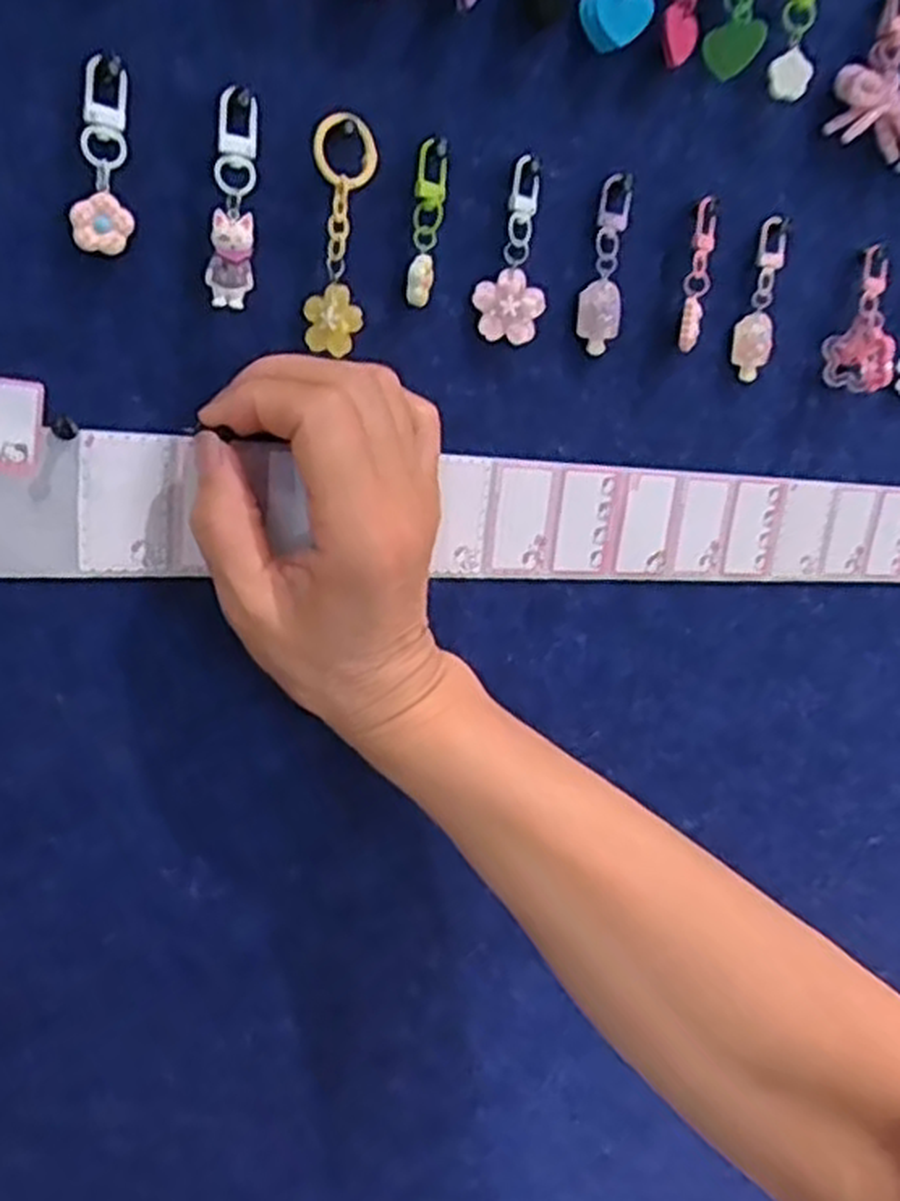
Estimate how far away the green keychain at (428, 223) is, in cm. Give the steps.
Edges: (435, 136), (420, 309)
Actual size ≈ 6.4 cm
Size in the image = √((435 − 420)² + (309 − 136)²) = 174 px
Focal length ≈ 910 px
Distance from the camera = focal length × actual size / size in the image = 910 × 6.4 / 174 = 33.5 cm
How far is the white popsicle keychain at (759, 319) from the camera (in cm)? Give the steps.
Edges: (770, 216), (747, 383)
Actual size ≈ 7.6 cm
Size in the image = √((770 − 747)² + (383 − 216)²) = 169 px
Distance from the camera = focal length × actual size / size in the image = 910 × 7.6 / 169 = 40.9 cm
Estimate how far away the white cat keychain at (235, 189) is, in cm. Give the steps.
Edges: (236, 86), (227, 310)
Actual size ≈ 7.4 cm
Size in the image = √((236 − 227)² + (310 − 86)²) = 224 px
Distance from the camera = focal length × actual size / size in the image = 910 × 7.4 / 224 = 30.1 cm
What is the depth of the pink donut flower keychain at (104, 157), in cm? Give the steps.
Edges: (94, 54), (104, 257)
Actual size ≈ 6.4 cm
Size in the image = √((104 − 94)² + (257 − 54)²) = 203 px
Distance from the camera = focal length × actual size / size in the image = 910 × 6.4 / 203 = 28.7 cm
